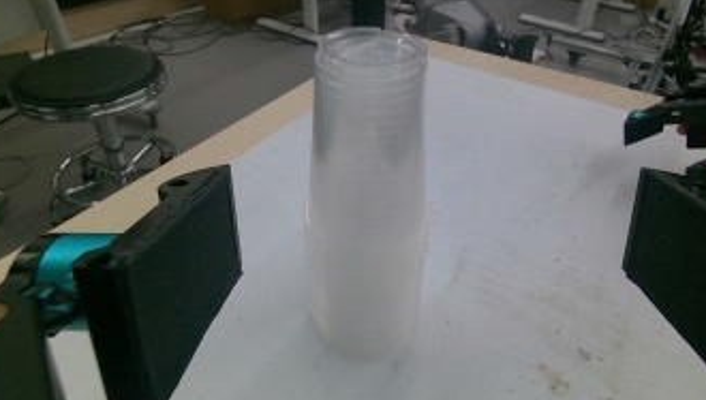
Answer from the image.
Query: Estimate depth: point (600, 60). (Unit: meters) Number only.
Result: 2.20
Query: what is the distance from camera to point (16, 54) minus the distance to point (33, 174)
(Unit: meters) Number only.
Result: 0.54
Query: So how far away from us is point (572, 3) in this picture (meters)? Number only.
Result: 2.95
Query: When you look at this picture and think about how far things are from the camera, which would you say is nearer, point (255, 45) or point (249, 105)?
Result: point (249, 105)
Query: distance from point (259, 90) to point (255, 45) (meters)? Number only.
Result: 0.48
Query: How far does the camera sit from point (259, 90) (meters)? Number only.
Result: 1.94
